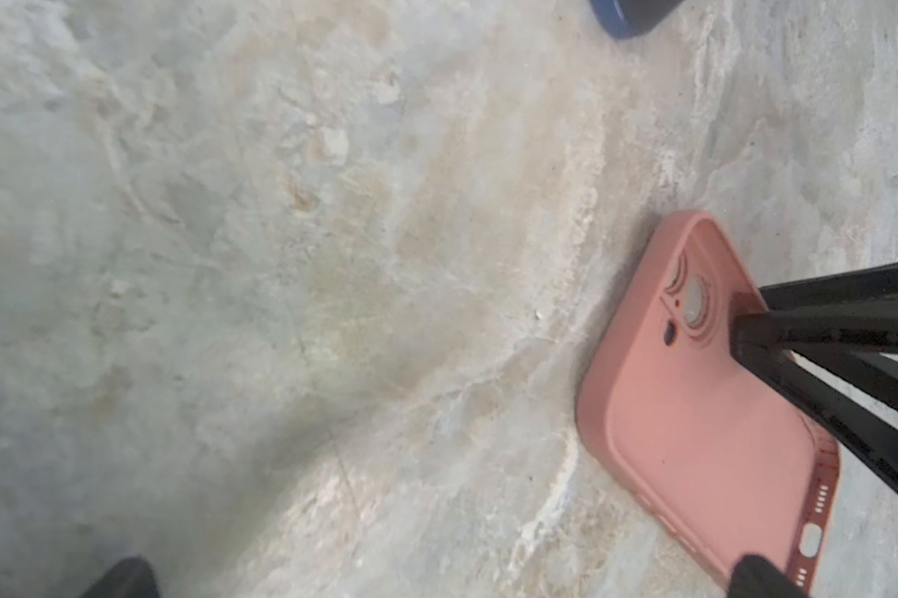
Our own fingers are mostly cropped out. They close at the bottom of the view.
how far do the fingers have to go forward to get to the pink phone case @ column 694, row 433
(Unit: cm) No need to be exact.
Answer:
9 cm.
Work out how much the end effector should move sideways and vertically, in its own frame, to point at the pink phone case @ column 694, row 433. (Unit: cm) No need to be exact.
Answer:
Right 8 cm, then down 5 cm.
